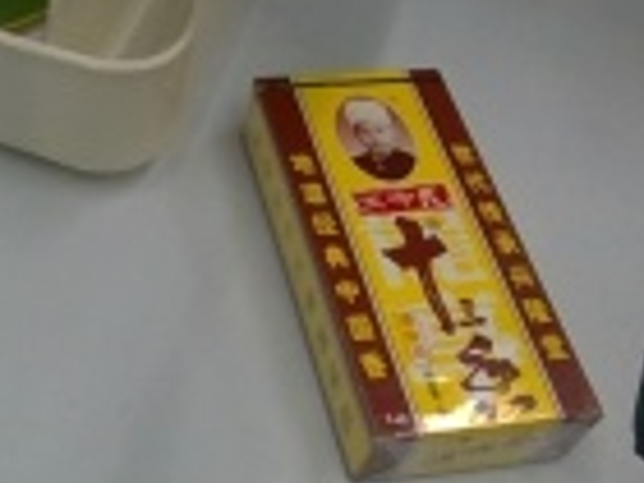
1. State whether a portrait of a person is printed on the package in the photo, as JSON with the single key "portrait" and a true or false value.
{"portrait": true}
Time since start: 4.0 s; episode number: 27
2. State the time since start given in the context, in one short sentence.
The time since start is 4.0 s.
3. How far does the box at (420, 273) lie from the point of view of this shot?
~10.4 inches
4. How far from point (140, 144) is the box at (420, 273)?
~3.3 inches
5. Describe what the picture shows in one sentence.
A yellow and dark red box with Chinese writing and an oval portrait lies on a pale surface, with part of a cream-coloured container at the upper left.
6. whats closer to the camera point (144, 34) or point (397, 259)
point (397, 259)
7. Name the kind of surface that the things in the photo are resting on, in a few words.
A plain, whitish-grey surface
8. Which is further off, point (140, 144) or point (384, 420)?
point (140, 144)
